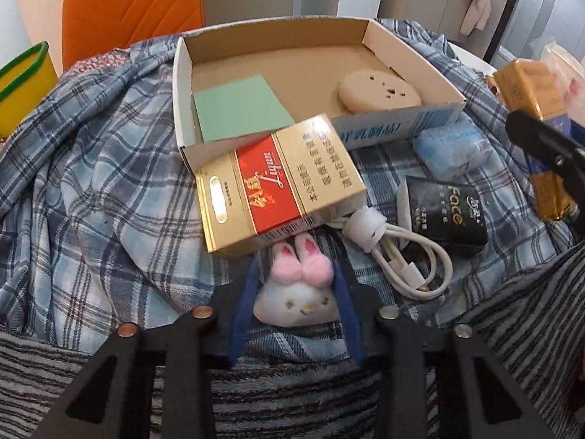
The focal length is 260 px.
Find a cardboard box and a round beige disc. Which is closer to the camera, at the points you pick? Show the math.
Cardboard box: at (296, 179), depth ≈ 13.2 cm
Round beige disc: at (361, 90), depth ≈ 21.3 cm
Comparison: 13.2 < 21.3
Closer to the camera: cardboard box
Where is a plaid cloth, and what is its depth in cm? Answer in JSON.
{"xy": [82, 232], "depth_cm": 12.9}
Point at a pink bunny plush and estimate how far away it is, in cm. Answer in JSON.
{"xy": [296, 294], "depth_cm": 11.1}
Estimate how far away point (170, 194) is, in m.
0.17
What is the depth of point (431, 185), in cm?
15.7
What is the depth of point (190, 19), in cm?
35.5
